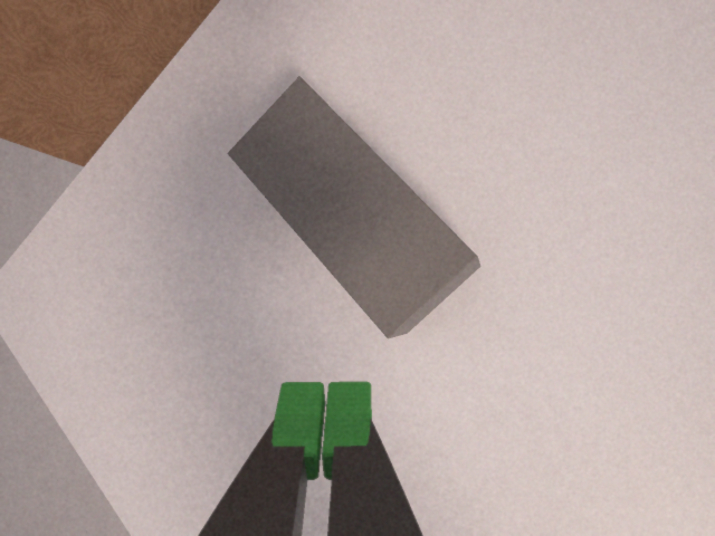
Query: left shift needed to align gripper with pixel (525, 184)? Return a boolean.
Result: False
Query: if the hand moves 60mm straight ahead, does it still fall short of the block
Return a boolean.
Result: True
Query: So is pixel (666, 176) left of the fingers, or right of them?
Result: To grasp pixel (666, 176), the jaws have to slide right.
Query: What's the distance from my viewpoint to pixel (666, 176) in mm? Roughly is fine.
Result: The camera is separated from pixel (666, 176) by 245mm.
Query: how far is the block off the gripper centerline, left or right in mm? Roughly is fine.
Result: The off-center distance of the block from the gripper centerline is 3mm right.
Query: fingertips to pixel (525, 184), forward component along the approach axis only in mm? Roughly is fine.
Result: Only counting the approach direction, pixel (525, 184) is forward of the fingertip plane by 175mm.
